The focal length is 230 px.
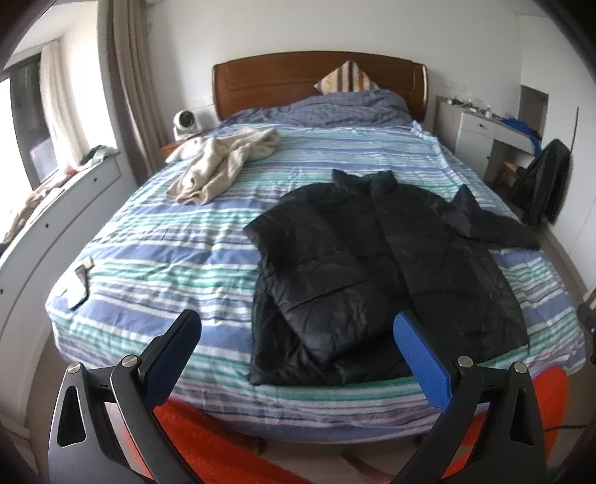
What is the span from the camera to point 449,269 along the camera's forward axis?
374mm

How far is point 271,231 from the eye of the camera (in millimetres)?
464

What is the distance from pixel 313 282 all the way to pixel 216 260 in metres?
0.238

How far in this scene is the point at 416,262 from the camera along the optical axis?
400 mm

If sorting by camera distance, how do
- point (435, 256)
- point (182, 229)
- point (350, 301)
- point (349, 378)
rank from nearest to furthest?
point (349, 378) < point (350, 301) < point (435, 256) < point (182, 229)

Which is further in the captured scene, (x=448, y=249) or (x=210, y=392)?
(x=448, y=249)

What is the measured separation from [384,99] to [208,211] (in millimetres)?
1557

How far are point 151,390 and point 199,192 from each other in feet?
2.292

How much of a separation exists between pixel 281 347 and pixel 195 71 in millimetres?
2385

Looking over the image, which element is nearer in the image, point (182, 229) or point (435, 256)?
point (435, 256)

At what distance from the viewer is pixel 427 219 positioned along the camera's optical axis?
534 mm

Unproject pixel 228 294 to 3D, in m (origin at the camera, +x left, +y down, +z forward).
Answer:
(0.126, 0.086, 0.412)

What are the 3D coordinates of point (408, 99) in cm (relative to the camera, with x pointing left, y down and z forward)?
(-97.1, -128.6, 151.9)

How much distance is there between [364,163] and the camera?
884mm

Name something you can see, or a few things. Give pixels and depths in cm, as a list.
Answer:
- wooden headboard [292,77]: 151.3 cm
- black puffer jacket [376,261]: 41.2 cm
- crumpled beige garment [224,160]: 85.0 cm
- striped bed [168,238]: 53.9 cm

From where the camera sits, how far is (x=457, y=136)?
4.582 ft

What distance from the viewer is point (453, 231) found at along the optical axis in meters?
0.493

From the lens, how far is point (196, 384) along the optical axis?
294 mm
